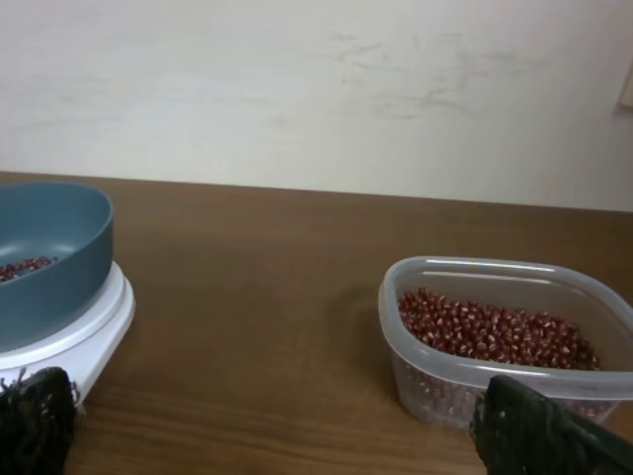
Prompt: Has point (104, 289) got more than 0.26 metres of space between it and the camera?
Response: Yes.

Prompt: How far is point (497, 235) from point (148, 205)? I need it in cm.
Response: About 44.9 centimetres apart.

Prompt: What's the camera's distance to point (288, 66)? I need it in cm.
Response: The camera is 54.9 centimetres from point (288, 66).

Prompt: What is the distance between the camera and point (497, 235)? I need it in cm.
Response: Point (497, 235) sits about 53.9 centimetres away.

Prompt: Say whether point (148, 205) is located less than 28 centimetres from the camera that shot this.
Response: No.

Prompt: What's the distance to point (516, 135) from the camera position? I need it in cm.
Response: I'd estimate 57.6 centimetres.

